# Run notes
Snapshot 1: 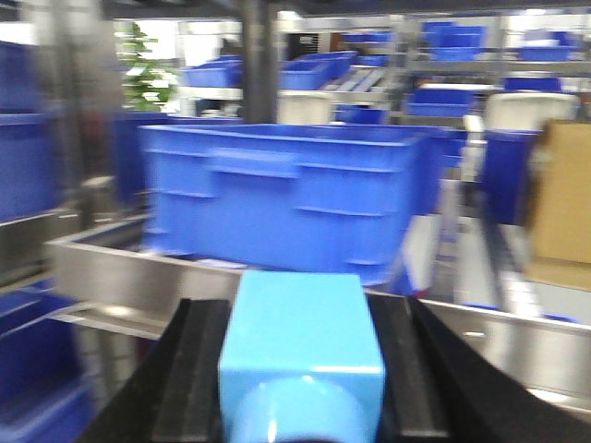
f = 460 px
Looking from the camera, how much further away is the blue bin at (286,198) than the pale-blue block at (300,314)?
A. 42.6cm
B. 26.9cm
A.
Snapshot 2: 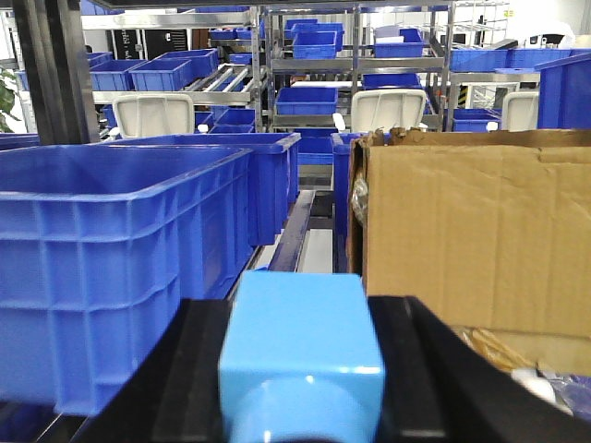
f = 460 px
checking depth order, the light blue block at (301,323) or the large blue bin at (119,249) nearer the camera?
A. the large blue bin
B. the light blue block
B.
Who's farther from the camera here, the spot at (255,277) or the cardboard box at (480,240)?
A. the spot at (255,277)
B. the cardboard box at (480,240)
B.
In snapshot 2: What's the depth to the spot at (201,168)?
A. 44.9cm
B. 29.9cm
A.
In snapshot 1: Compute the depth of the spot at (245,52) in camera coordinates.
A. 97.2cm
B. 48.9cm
A.
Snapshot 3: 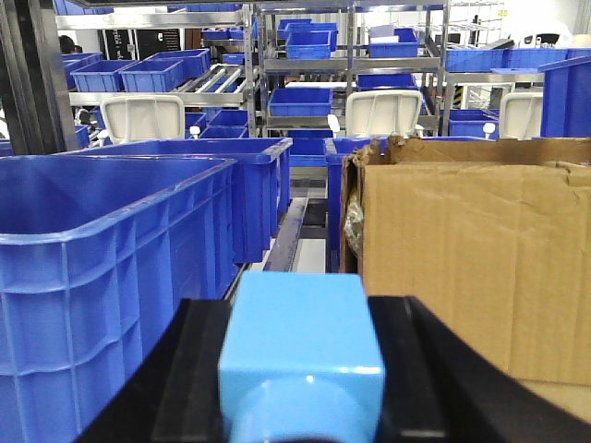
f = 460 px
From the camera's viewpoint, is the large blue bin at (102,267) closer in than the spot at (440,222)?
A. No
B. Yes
B.
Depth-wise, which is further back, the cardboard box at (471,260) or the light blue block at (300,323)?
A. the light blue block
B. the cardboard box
B.
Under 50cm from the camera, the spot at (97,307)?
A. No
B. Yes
B.
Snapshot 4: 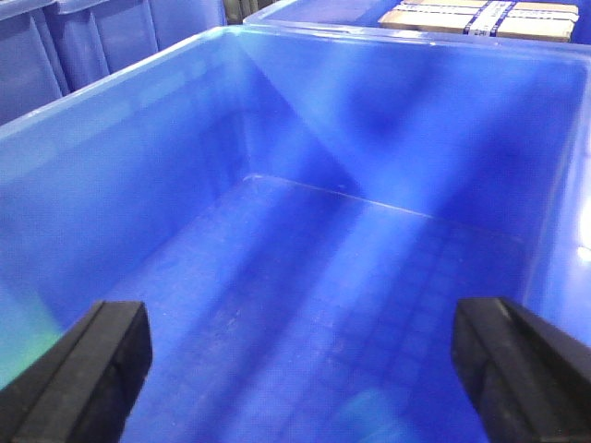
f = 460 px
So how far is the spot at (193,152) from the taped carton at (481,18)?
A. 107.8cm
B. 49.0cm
B.
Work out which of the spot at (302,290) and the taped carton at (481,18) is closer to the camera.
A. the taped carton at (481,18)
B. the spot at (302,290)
B.
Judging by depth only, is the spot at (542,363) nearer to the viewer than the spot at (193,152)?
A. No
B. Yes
B.
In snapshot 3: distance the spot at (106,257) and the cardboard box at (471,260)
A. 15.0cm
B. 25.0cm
B.
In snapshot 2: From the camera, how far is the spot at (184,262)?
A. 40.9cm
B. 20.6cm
A.
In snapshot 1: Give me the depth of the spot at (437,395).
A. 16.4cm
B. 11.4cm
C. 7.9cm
C.
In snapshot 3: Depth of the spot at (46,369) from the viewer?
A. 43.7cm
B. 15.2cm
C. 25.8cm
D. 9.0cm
C.
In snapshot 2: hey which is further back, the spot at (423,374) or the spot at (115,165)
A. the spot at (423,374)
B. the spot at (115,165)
B.
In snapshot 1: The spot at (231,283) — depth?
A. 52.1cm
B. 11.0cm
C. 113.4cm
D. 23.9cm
A.
